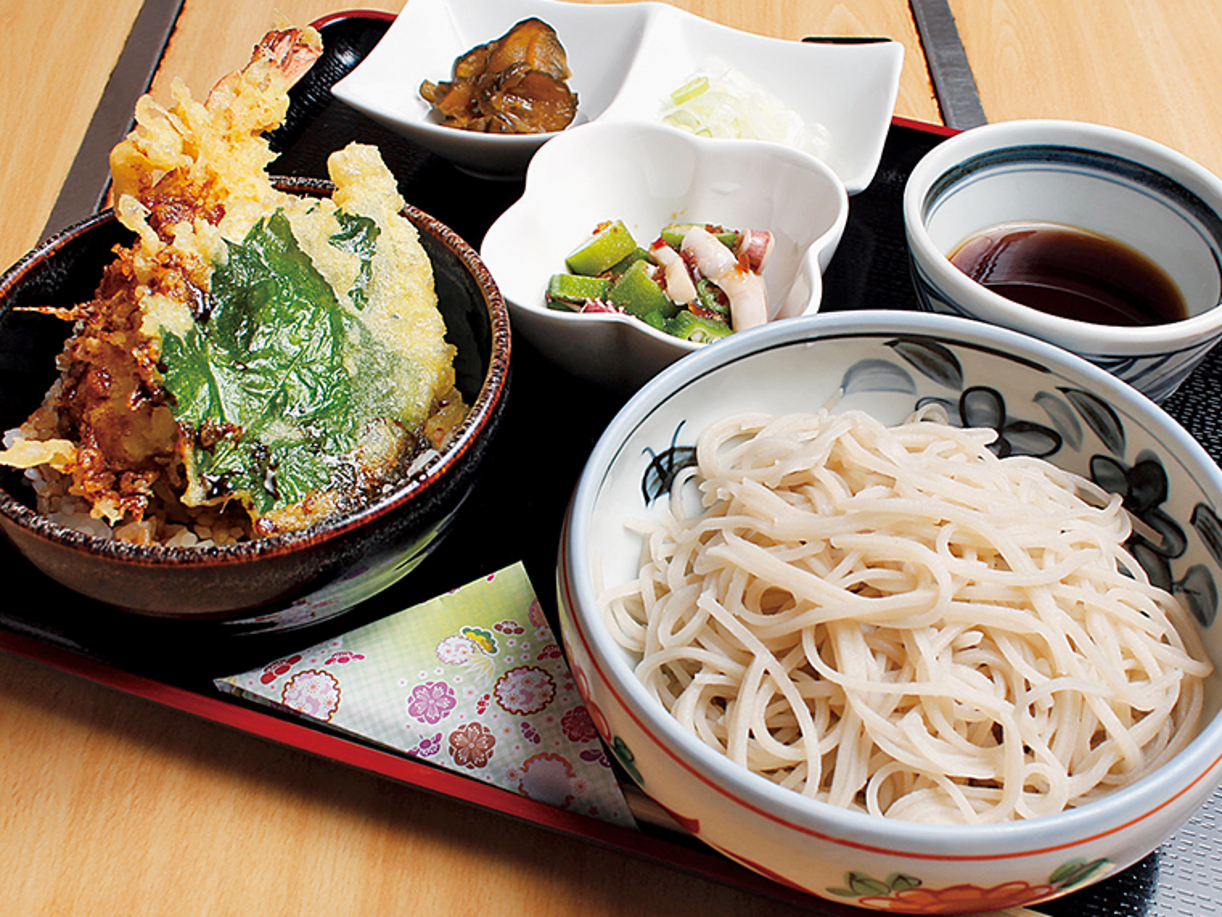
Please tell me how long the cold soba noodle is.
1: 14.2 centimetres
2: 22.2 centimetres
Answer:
1: 14.2 centimetres
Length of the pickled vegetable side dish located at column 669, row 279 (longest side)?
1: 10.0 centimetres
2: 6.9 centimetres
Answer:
2: 6.9 centimetres
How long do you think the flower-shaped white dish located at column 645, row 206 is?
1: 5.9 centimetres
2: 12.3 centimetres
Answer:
2: 12.3 centimetres
